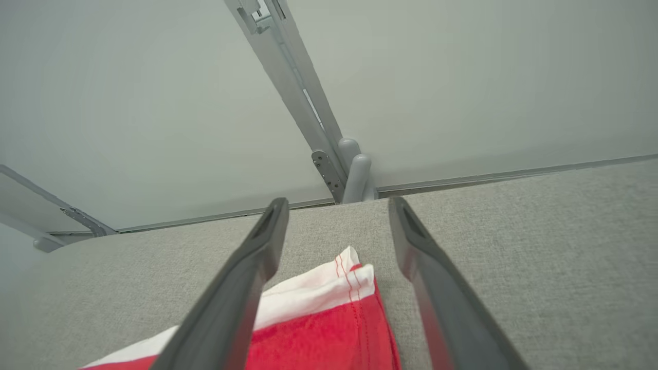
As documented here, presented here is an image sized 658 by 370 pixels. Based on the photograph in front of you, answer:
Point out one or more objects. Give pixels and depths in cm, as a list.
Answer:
- grey metal frame post (355, 175): 53.7 cm

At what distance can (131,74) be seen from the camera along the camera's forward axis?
17.20 inches

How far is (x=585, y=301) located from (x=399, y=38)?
35.2 centimetres

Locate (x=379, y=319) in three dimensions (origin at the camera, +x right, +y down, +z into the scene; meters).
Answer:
(0.034, 0.091, 0.168)

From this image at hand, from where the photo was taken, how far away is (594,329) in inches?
5.00

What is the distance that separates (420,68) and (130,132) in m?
0.606

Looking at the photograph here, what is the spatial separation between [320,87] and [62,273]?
0.489 metres

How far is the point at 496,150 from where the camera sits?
47.4cm

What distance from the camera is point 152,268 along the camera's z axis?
11.42 inches

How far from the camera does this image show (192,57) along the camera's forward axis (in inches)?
15.84

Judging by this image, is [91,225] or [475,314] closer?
[475,314]

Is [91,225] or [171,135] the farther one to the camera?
[91,225]

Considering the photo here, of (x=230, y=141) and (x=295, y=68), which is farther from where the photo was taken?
(x=230, y=141)

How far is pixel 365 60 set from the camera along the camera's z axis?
385 mm

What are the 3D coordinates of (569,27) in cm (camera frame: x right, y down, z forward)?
(31.4, -20.5, 31.1)

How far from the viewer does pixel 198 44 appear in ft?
1.265

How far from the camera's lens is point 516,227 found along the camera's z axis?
186 millimetres

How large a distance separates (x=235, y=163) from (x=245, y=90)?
196 millimetres
